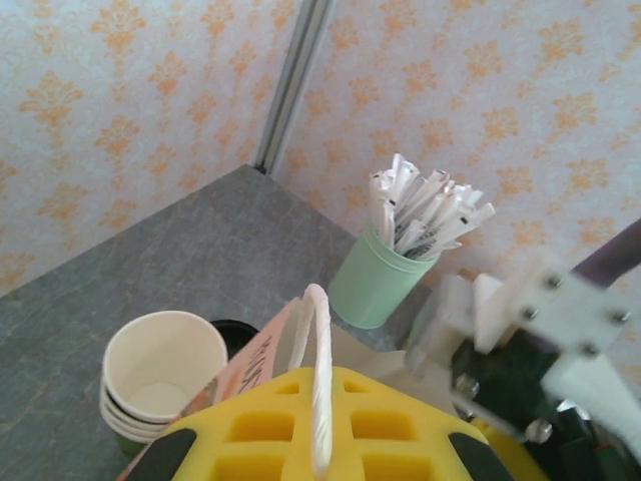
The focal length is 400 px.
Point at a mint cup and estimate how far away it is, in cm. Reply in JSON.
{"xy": [375, 278], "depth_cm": 52.6}
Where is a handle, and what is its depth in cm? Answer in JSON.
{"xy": [322, 435], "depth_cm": 6.2}
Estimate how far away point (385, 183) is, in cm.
47.0
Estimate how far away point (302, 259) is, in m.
0.652
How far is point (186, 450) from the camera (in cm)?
5.8
